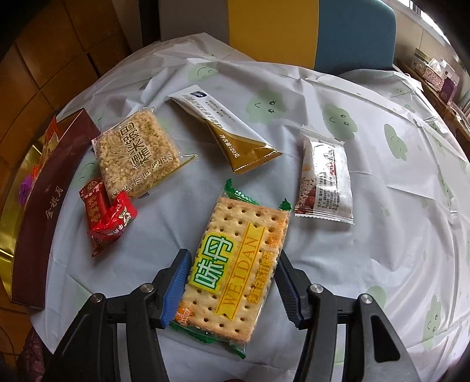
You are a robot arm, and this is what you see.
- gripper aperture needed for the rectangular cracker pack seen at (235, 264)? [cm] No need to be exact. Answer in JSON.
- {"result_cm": 5}
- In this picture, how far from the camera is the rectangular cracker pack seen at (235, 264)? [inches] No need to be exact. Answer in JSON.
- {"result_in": 4}
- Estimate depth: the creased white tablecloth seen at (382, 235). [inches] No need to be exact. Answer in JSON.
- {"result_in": 4}
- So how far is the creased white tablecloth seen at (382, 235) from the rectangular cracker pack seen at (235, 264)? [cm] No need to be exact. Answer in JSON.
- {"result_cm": 13}
